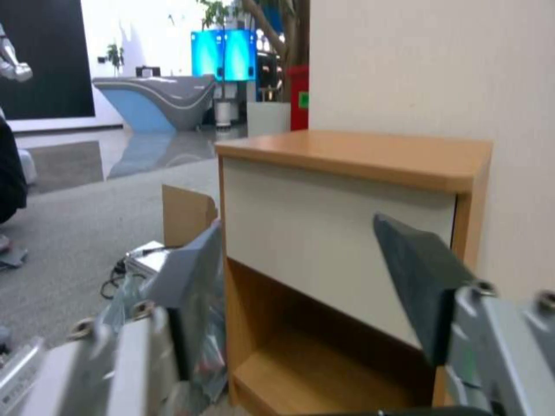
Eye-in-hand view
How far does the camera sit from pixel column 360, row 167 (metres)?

Estimated at 0.316 m.

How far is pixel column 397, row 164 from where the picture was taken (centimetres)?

31.0 cm or so.

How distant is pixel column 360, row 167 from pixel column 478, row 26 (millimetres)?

I'd say 397 mm.

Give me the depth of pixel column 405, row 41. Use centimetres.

Its depth is about 58.5 cm.

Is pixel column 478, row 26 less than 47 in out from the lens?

yes

